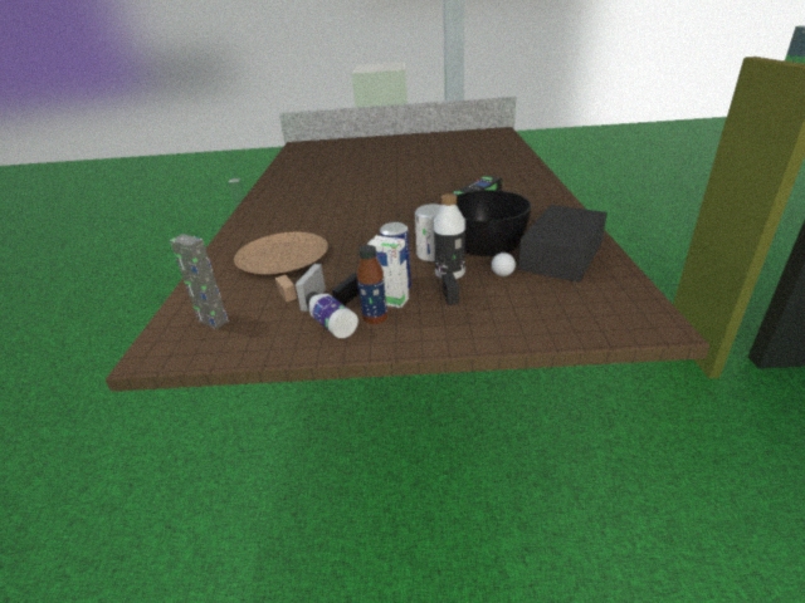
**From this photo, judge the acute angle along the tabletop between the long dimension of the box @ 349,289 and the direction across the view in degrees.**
59

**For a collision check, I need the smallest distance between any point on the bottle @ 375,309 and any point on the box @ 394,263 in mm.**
18

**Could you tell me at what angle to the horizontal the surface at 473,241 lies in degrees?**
75

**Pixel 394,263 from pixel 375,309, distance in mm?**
91

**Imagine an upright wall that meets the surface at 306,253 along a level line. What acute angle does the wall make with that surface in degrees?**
89

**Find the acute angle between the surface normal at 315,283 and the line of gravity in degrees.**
89

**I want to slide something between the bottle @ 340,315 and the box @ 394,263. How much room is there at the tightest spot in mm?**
73

